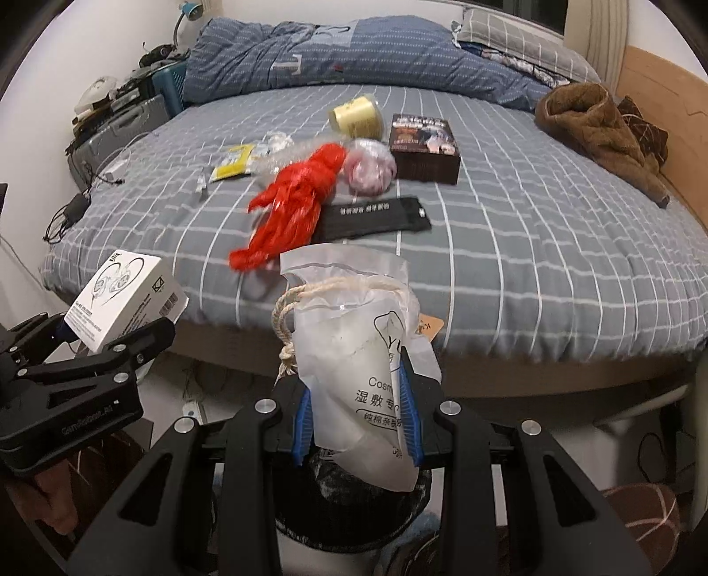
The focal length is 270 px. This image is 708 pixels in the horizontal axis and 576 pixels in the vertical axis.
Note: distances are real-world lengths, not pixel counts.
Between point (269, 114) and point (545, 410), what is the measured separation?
1.096 metres

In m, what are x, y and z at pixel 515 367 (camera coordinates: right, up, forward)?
(0.197, -0.099, 0.297)

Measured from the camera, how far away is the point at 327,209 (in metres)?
0.279

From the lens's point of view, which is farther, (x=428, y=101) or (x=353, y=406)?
(x=428, y=101)

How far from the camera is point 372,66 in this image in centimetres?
71.4

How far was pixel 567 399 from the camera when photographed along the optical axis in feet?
1.939

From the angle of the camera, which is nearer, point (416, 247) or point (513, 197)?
point (416, 247)

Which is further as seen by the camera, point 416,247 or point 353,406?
point 416,247

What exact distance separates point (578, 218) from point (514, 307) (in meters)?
0.224

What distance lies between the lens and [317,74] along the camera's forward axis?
76.4 cm

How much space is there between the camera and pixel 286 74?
768 millimetres

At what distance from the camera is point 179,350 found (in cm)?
44.8

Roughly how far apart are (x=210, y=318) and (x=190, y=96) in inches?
44.31

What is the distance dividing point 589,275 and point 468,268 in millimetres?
164

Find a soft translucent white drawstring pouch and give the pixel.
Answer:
(354, 350)

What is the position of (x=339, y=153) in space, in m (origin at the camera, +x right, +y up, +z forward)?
(-0.025, 0.160, 0.295)

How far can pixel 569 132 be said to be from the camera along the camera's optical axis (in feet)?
1.567

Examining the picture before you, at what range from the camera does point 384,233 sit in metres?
0.252
